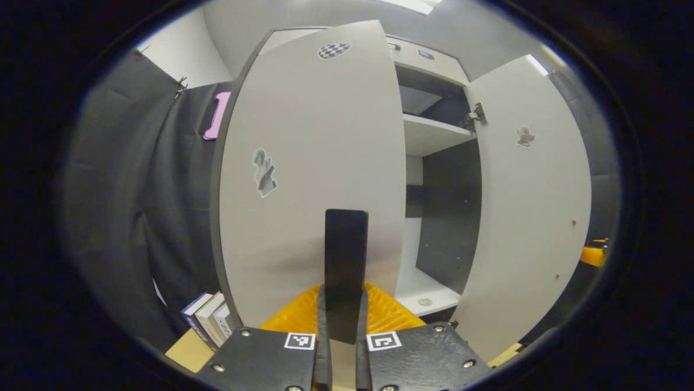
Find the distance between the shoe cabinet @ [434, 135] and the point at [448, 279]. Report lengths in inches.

Somewhere around 17.9 in.

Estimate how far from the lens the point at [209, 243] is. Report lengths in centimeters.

Maybe 66.3 cm.

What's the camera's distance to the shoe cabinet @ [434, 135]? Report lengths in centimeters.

Looks like 38.1 cm.

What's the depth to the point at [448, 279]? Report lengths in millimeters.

About 445 mm.

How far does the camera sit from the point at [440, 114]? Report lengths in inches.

I'd say 18.9 in.

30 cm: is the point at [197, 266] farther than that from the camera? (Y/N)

Y

